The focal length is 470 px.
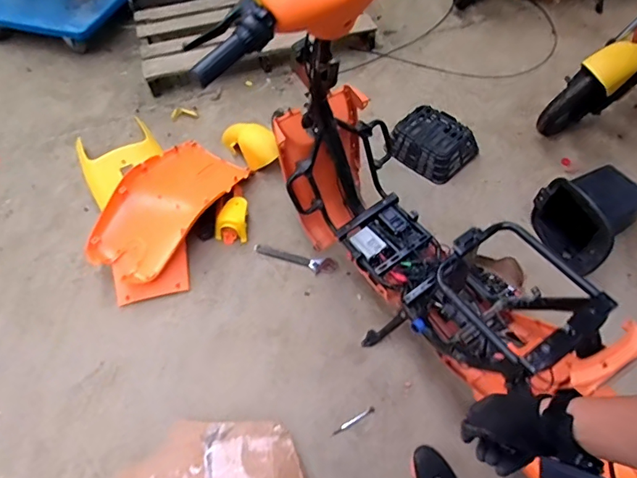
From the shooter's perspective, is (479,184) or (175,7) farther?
(175,7)

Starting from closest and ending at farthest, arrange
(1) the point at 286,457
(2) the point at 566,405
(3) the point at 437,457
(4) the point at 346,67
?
1. (2) the point at 566,405
2. (1) the point at 286,457
3. (3) the point at 437,457
4. (4) the point at 346,67

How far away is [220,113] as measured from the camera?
212.9 centimetres

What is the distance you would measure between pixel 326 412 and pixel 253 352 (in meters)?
0.283

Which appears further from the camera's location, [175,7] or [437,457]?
[175,7]

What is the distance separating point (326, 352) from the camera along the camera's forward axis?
4.696 feet

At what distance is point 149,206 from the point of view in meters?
1.632

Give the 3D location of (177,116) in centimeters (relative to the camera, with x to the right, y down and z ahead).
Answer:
(-63.6, -55.2, 213.1)

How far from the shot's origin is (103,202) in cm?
172.3

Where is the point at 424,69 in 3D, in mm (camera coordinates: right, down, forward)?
(493, -789, 2201)

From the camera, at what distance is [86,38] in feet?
7.802

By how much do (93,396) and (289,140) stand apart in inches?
36.82

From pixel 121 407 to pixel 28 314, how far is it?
0.486m

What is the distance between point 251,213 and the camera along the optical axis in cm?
173.2

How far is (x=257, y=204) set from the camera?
1769 millimetres

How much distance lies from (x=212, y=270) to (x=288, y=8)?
1.050 m

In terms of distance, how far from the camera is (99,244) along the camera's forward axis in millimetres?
1579

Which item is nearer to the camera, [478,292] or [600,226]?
[478,292]

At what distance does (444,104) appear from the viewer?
216.9cm

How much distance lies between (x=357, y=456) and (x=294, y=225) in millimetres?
816

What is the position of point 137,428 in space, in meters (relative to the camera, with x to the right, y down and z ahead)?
(-0.506, 0.530, 1.325)

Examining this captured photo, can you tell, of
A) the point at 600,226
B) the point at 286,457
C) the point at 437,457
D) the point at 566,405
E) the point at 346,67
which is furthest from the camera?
the point at 346,67

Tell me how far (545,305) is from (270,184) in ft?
3.733
